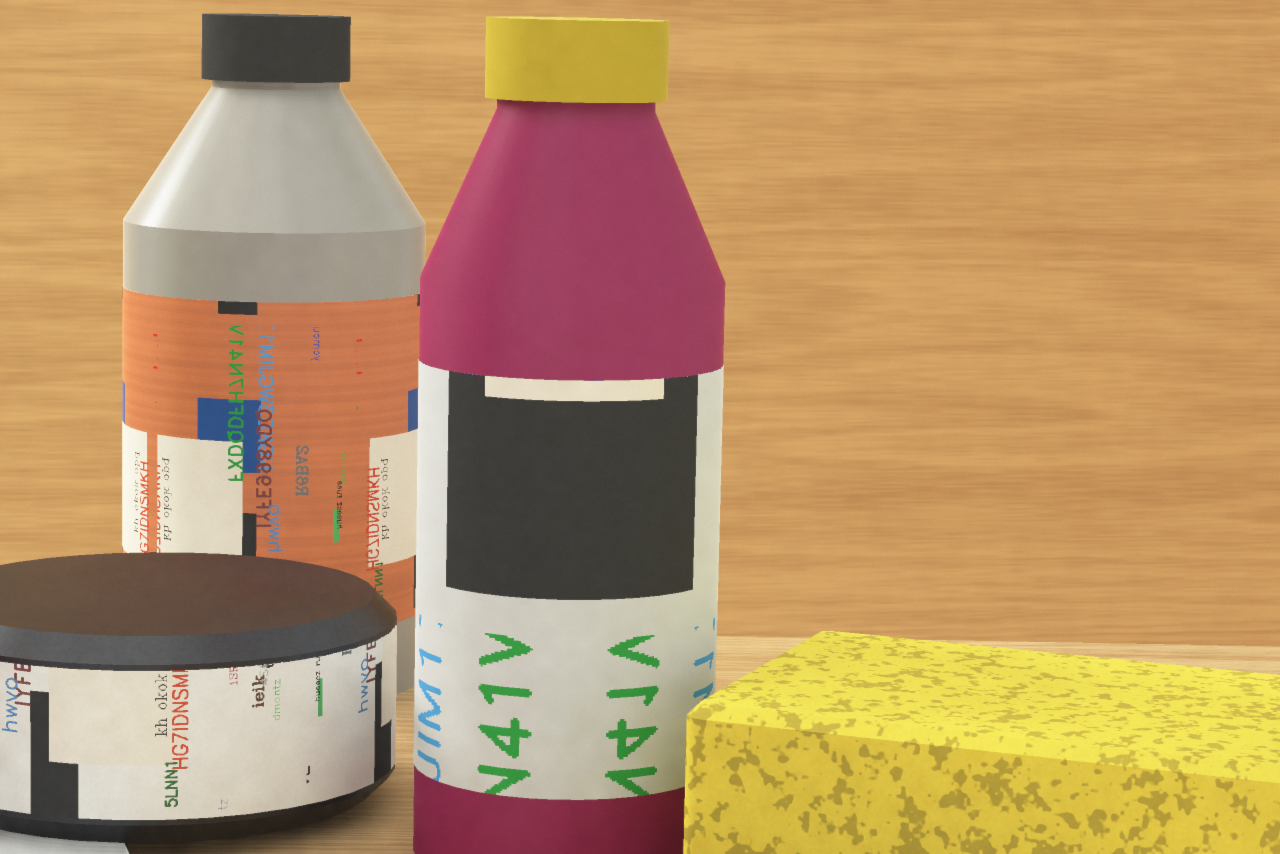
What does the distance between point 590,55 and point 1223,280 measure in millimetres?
2588

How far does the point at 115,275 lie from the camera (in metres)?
2.85

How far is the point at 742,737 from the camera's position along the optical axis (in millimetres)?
489

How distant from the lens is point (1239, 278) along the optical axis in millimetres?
3041

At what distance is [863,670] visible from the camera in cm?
51.9

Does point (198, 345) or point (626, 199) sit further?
point (198, 345)

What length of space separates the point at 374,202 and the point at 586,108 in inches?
5.30

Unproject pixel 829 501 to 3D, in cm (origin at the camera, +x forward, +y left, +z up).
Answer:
(299.8, -17.6, -6.9)

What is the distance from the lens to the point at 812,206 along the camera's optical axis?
116.35 inches

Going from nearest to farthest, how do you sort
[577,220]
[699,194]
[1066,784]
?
[1066,784], [577,220], [699,194]

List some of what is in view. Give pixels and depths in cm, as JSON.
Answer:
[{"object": "can", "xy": [190, 695], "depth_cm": 52.9}]

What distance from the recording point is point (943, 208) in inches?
117.26

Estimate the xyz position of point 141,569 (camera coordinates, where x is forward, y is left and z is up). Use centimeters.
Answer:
(58.9, 9.1, -2.6)

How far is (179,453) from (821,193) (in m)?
2.34

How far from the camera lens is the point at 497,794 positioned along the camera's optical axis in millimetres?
521

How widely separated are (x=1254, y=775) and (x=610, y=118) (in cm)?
14.7

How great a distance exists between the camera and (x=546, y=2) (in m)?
2.88

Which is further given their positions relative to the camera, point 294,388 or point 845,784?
point 294,388
